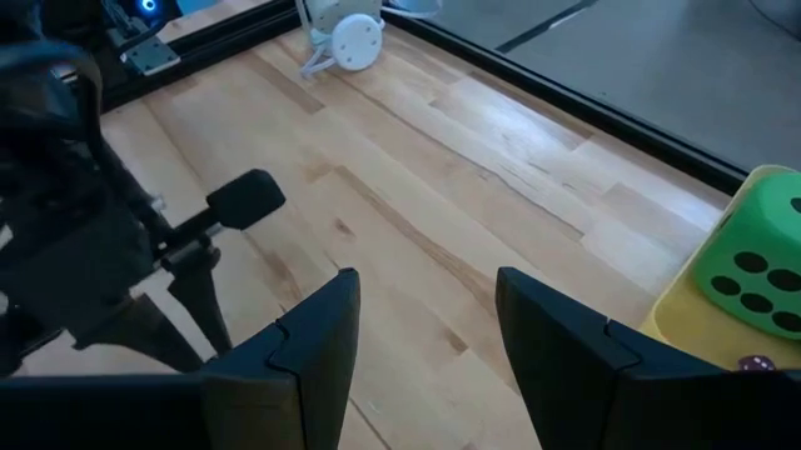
What move do the gripper fingers need, in their own frame, to reach the yellow tray near (682, 331)? In centimetres, please. Roughly is fine. Answer in JSON. Count right and down and forward as positive.
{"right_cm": 19, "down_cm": 12, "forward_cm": 15}
How far does the arm still need to advance before the fingertips are even with the green die near (764, 250)? In centimetres, please. Roughly is fine. Answer in JSON.
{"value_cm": 13}
